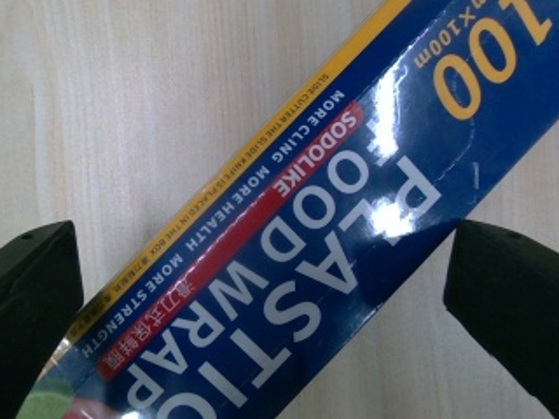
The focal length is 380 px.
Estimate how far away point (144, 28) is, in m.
0.15
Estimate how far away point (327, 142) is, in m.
0.09
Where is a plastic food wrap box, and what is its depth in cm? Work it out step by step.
Pixel: (280, 257)
Edge pixels: (244, 145), (393, 290)
Span in the image = sqrt((393 - 244)^2 + (290 - 145)^2) = 208 px
Physical span ≈ 5.0 cm
Depth = focal length * physical span / span in the image = 380 * 5.0 / 208 = 9.1 cm
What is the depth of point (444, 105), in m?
0.09
